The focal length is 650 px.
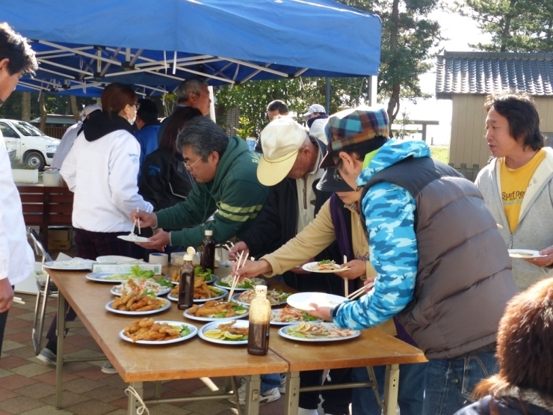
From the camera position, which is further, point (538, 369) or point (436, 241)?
point (436, 241)

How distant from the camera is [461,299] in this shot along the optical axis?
203 centimetres

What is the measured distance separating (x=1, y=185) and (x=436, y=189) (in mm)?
1681

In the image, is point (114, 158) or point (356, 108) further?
point (114, 158)

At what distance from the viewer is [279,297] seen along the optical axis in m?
3.01

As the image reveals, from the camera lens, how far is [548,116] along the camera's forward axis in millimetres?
17797

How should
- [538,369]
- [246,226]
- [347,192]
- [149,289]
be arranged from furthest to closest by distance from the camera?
[246,226]
[149,289]
[347,192]
[538,369]

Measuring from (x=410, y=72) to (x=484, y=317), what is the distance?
2232cm

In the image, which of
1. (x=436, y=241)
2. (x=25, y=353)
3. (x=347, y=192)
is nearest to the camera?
(x=436, y=241)

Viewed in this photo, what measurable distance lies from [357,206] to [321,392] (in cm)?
127

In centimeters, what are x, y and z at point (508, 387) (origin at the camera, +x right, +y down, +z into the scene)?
(44, 34, 123)

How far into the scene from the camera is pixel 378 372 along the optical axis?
2957 mm

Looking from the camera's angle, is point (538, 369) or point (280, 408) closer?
point (538, 369)

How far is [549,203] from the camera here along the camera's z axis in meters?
3.11

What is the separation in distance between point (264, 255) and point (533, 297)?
2192 mm

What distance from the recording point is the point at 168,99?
524 inches

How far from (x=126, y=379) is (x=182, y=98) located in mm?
3432

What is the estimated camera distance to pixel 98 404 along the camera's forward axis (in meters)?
3.81

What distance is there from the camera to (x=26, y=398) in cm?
388

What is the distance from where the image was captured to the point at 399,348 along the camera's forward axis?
2.33 m

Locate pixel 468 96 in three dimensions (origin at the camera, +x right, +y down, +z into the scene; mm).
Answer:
(5401, -3125, 18266)

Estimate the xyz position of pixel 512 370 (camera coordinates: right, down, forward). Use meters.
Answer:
(0.45, 0.31, 1.23)

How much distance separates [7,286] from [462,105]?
56.9ft
